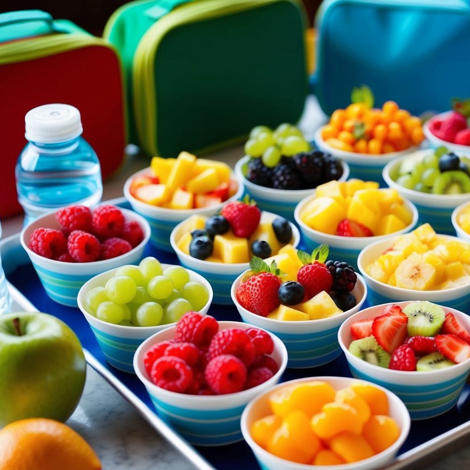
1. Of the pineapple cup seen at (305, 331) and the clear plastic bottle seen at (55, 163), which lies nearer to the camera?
The pineapple cup
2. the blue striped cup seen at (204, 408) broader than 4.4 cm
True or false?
True
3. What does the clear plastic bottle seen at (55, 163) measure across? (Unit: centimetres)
Roughly 6.8 cm
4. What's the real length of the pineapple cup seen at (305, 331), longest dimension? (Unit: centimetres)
Roughly 9.8 cm
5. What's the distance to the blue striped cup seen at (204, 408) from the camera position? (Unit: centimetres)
Roughly 74.5 cm
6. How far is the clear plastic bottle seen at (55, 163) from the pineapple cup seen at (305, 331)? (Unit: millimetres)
Roughly 297 mm
